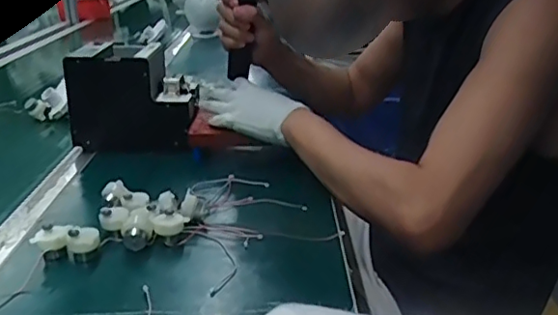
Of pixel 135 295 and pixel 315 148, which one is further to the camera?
pixel 315 148

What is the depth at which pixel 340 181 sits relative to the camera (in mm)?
672

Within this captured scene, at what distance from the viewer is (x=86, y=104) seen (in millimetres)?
857

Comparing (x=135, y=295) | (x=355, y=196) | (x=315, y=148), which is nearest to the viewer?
(x=135, y=295)

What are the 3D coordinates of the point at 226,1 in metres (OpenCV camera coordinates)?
(-0.074, -0.219, 0.827)

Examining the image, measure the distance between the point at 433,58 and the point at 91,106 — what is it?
49.8cm

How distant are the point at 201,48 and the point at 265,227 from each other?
1.119 meters

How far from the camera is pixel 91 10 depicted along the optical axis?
2.058 meters

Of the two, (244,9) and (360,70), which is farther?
(360,70)

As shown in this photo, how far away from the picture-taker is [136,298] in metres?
0.527

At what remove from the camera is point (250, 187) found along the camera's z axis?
0.758 m

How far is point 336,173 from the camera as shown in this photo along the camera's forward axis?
0.679 metres

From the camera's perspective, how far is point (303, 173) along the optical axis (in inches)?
28.59

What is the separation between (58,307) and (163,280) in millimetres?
94

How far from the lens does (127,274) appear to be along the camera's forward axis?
1.856ft

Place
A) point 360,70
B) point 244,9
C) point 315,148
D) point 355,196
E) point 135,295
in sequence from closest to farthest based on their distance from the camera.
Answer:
1. point 135,295
2. point 355,196
3. point 315,148
4. point 244,9
5. point 360,70

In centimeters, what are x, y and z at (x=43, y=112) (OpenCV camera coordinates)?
(-41.0, -7.8, 102.7)

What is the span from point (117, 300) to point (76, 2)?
5.609 ft

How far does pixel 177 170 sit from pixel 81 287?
11.47 inches

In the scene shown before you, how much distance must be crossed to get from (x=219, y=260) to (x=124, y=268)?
0.094m

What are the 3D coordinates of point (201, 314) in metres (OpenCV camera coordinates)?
(-0.067, 0.135, 0.508)

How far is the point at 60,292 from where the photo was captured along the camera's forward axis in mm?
551
